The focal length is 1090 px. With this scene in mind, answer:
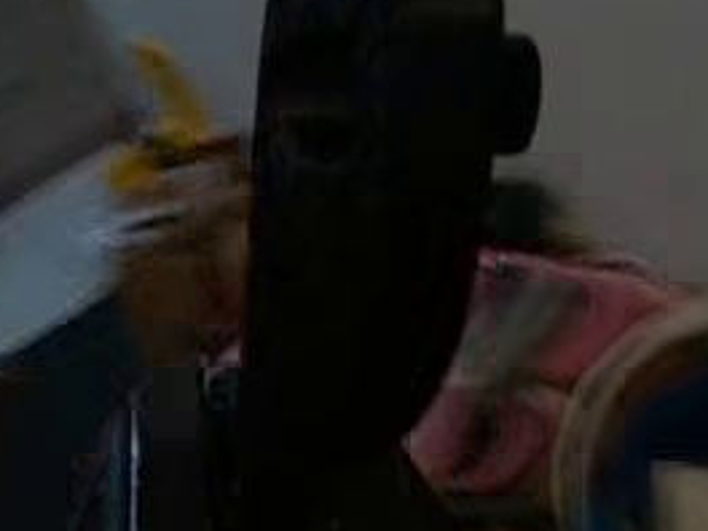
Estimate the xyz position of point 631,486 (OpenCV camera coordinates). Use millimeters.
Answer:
(214, 174, 924)

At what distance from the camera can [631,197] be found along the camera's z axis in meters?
0.956

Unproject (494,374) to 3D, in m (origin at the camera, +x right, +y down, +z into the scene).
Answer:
(0.113, 0.090, 0.955)

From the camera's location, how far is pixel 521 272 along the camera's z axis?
101.5 centimetres

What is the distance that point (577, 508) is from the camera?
2.911 feet

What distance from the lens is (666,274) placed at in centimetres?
99.5

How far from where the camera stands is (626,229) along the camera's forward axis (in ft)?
3.247

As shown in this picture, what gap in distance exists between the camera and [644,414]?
3.061 ft

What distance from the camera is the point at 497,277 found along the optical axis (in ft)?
3.288

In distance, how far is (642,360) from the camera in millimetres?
955

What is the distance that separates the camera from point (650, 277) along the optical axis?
1010 millimetres
